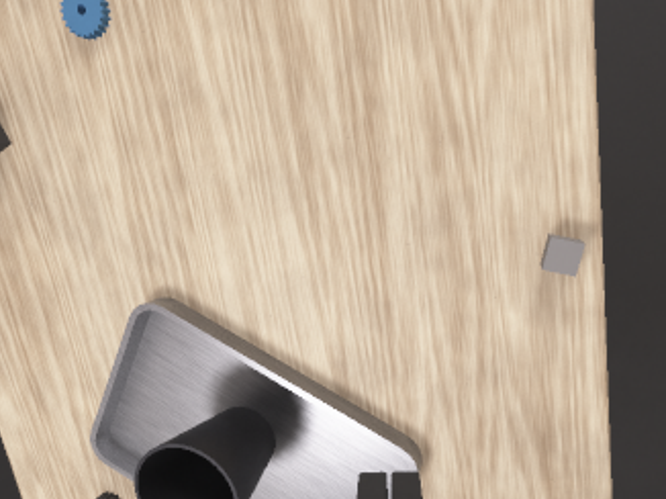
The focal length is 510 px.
Relative to the gripper's current aim, how far over and up or down is the block at pixel (x=562, y=254)? 118mm to the right and 42mm up
If I want the fingers aimed exactly at the gear at pixel (x=84, y=11), how do I shift them without going forward? 232mm to the left and 218mm up
Moving forward 190mm along where it's aimed, does the hand stay short of the cup at pixel (x=197, y=485)? yes
how far left or right do the fingers have to go to be in line with the tray at pixel (x=207, y=383) 159mm to the left
Which way is the cup at pixel (x=197, y=485) from the gripper, left or right? left
Am I, at my fingertips, closer than 270mm to point (x=170, y=330)? no
Is point (x=407, y=373) right of the gripper or left of it? right
